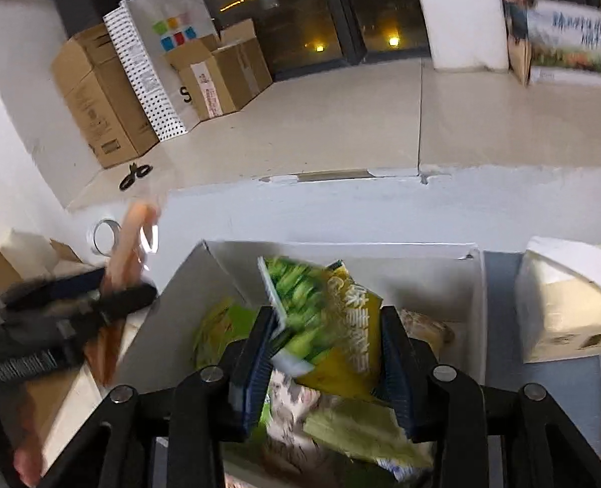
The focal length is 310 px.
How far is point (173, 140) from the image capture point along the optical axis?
0.69 meters

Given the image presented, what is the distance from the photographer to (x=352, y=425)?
0.15 meters

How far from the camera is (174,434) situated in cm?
5.6

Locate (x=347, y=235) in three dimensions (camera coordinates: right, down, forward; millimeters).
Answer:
(59, -11, 388)

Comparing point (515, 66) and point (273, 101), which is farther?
point (273, 101)

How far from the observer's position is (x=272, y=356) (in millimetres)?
99

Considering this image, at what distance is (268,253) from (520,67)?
509mm

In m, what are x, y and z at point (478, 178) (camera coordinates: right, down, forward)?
(0.178, -0.066, 0.270)

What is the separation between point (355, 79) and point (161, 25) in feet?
1.67

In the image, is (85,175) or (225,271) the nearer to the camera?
(225,271)

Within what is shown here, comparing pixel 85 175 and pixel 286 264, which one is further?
pixel 85 175

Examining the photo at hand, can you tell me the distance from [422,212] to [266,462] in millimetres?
297

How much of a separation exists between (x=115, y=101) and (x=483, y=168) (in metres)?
0.78

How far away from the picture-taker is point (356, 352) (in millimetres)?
97

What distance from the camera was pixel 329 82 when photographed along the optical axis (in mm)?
631

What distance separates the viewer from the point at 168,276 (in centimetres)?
69.3

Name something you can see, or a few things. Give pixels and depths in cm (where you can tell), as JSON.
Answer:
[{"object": "orange packet", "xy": [128, 250]}, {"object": "green pea packet", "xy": [324, 316], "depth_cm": 10.0}, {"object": "tissue box", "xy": [579, 295], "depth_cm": 17.3}, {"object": "white box", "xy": [429, 271], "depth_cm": 24.1}]

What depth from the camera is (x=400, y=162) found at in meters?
0.31
